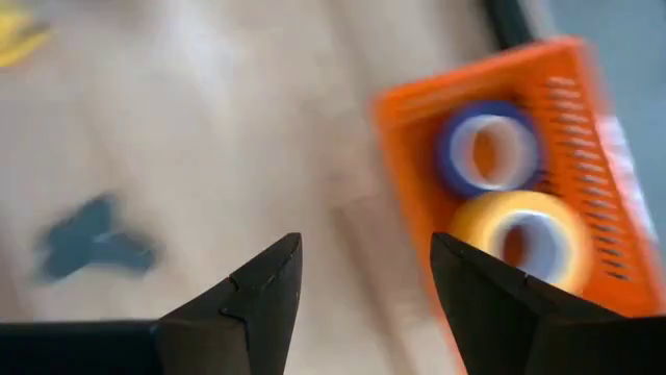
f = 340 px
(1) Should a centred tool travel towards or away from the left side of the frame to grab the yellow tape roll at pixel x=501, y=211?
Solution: away from
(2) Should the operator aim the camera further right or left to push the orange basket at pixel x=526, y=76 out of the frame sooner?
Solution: left
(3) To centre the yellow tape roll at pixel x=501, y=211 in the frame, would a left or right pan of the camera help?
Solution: right
